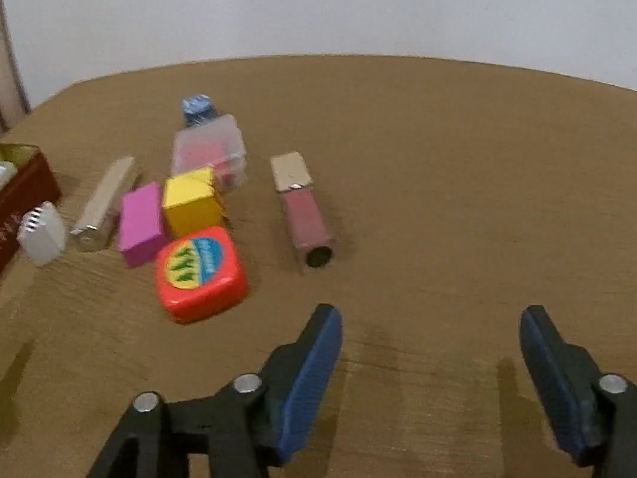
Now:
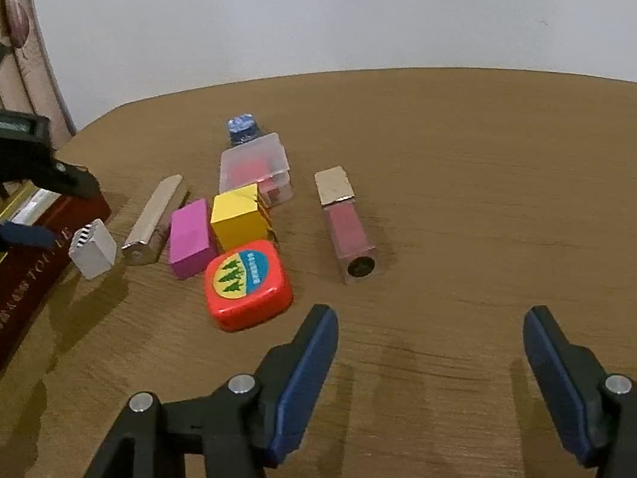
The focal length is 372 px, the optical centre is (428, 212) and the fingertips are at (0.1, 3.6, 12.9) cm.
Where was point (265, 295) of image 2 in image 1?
[220, 285]
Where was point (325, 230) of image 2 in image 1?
[281, 217]
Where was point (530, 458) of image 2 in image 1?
[503, 455]
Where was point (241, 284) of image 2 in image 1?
[195, 273]
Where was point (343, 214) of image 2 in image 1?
[300, 202]
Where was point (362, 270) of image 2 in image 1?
[320, 261]
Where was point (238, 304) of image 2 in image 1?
[191, 295]
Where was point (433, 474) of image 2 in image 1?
[406, 472]
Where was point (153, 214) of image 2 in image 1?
[104, 197]
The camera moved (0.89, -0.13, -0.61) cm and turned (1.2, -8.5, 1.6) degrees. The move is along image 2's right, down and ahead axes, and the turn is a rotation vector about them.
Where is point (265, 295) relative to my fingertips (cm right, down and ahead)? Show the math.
In image 1: (220, 285)
Lens distortion: too large to triangulate
Depth ≈ 16.6 cm
Right of the camera ≈ -8.0 cm
Down from the camera ≈ 4.0 cm
From the fingertips = (right, down, depth) − fingertips = (-8.0, 4.0, 16.6) − (0.1, 3.6, 12.9) = (-8.1, 0.4, 3.7) cm
Between the fingers? no
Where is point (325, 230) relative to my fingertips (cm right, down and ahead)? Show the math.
In image 1: (281, 217)
Lens distortion: too large to triangulate
Depth ≈ 22.6 cm
Right of the camera ≈ -6.5 cm
Down from the camera ≈ 1.1 cm
From the fingertips = (right, down, depth) − fingertips = (-6.5, 1.1, 22.6) − (0.1, 3.6, 12.9) = (-6.6, -2.5, 9.7) cm
Between the fingers? no
